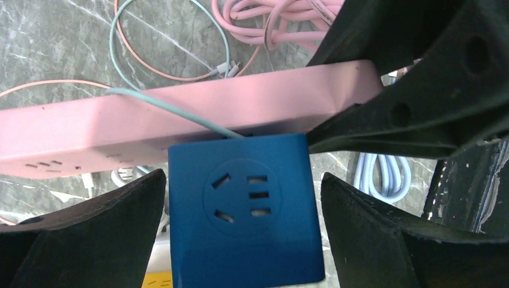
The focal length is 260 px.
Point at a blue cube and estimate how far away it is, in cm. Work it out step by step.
Position in the image: (246, 240)
Edge pixels: (170, 220), (316, 207)
Size in the image = sqrt((316 - 170)**2 + (220 - 207)**2) = 147 px
Physical size ~ 5.5 cm
Depth = focal length * physical size / size in the image = 260 * 5.5 / 147 = 9.7 cm
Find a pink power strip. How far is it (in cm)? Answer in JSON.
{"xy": [103, 133], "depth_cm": 11.3}
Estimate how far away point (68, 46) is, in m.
0.275
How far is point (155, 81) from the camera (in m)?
0.284
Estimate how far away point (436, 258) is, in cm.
5.5
